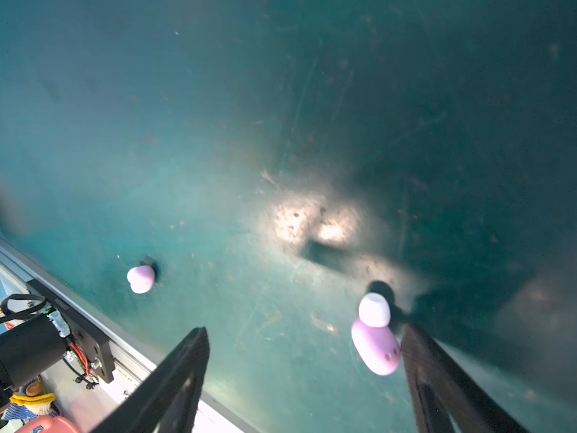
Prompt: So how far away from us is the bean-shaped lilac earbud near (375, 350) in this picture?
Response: 10.2 cm

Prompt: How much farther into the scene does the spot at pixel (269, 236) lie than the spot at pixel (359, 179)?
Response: 3.3 cm

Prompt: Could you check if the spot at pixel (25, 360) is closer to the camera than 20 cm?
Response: no

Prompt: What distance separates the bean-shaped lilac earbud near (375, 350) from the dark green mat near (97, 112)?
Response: 21.6 cm

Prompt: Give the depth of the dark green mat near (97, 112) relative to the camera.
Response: 17.0 cm

